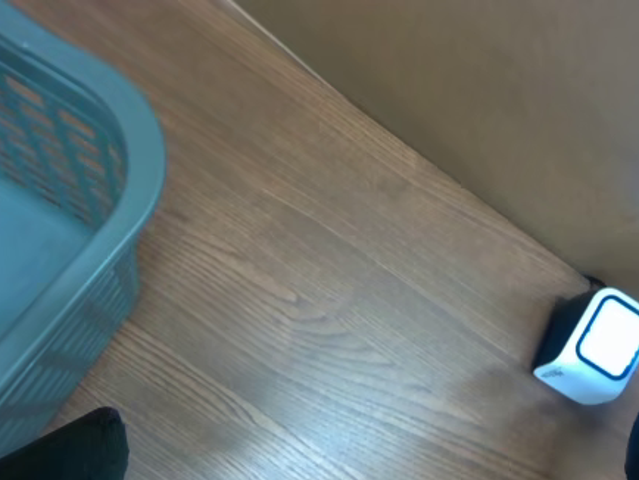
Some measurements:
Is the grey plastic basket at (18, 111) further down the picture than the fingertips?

No.

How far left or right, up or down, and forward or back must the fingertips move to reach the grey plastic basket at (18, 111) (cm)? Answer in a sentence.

The fingertips will meet the grey plastic basket after a gripper-frame move of 23.2 centimetres to the left, 2.7 centimetres up and 25.4 centimetres forward.

